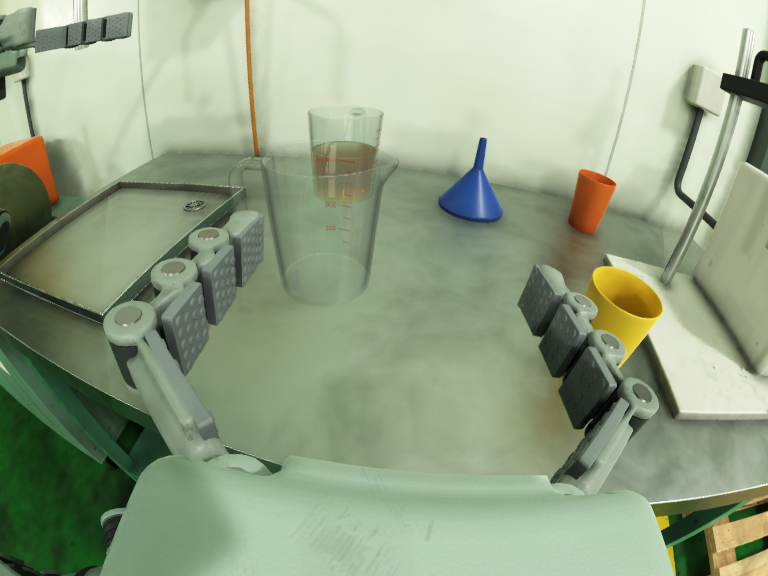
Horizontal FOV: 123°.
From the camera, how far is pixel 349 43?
23.37 inches

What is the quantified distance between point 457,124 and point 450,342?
0.505 m

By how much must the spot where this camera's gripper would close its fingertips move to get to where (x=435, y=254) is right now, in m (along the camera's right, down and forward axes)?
(0.061, -0.032, 0.316)

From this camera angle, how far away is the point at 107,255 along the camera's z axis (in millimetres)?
408

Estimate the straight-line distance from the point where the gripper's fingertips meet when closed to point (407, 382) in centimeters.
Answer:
17.7

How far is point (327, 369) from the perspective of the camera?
30.4 cm

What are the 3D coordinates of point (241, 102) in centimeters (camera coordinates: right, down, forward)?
(-32.7, -42.5, 70.0)

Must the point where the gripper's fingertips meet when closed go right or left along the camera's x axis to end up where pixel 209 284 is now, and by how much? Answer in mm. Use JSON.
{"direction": "left", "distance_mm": 60}

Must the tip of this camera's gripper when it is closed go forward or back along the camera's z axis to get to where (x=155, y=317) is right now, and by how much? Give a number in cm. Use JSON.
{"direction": "back", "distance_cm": 7.2}

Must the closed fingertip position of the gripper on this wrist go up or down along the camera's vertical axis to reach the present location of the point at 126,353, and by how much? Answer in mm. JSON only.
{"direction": "down", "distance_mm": 28}

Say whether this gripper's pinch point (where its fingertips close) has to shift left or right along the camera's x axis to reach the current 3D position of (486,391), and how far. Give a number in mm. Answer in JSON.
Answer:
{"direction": "right", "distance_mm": 83}

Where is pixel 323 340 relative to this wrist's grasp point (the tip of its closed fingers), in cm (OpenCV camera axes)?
(-6.3, 6.1, 18.2)

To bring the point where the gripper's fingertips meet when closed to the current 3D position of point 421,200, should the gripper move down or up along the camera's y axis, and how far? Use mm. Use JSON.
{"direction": "up", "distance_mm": 139}

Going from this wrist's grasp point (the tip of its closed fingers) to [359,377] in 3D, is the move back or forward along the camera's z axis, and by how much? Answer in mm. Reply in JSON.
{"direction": "forward", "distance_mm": 151}

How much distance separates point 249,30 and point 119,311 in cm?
74.7

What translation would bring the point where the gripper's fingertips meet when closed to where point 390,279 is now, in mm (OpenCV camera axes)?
(1, 2, 265)

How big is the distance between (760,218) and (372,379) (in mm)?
566

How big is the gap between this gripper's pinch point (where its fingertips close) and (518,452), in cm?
19.8

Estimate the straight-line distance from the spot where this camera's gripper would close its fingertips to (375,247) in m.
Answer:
0.322

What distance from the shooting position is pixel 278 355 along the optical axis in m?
0.311
